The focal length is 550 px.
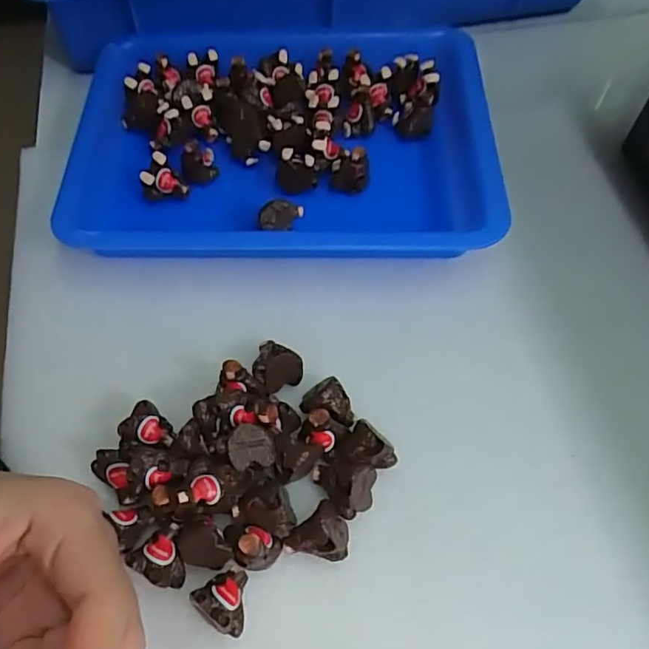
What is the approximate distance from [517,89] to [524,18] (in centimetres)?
7.0

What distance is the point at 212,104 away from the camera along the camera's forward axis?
0.334 meters

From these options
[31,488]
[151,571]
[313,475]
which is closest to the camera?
[31,488]

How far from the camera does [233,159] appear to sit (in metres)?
0.328

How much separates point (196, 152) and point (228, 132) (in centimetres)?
3.6

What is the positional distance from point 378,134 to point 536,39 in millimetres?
157

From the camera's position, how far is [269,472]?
21.3 cm

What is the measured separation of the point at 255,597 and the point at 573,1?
0.437 meters

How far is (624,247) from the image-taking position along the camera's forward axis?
31.3 centimetres

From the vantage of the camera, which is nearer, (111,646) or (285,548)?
(111,646)

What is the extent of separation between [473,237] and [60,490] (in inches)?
8.21

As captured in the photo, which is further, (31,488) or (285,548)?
(285,548)

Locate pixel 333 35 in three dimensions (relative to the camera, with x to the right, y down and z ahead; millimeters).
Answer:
(2, -165, 362)

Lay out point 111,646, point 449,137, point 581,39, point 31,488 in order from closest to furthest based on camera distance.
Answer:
point 111,646
point 31,488
point 449,137
point 581,39

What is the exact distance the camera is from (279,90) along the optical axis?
0.356 meters

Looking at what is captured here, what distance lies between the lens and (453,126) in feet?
1.048

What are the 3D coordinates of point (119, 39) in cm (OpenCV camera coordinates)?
(-12.7, -16.8, 36.0)

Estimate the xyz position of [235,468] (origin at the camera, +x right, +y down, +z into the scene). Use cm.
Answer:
(-3.5, 5.6, 20.5)

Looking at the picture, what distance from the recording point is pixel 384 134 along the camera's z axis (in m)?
0.350

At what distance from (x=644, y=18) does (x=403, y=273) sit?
262 mm

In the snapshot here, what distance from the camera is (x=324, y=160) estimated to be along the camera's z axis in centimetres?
31.9

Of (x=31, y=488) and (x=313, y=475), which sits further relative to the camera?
(x=313, y=475)

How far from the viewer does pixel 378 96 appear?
0.349 metres
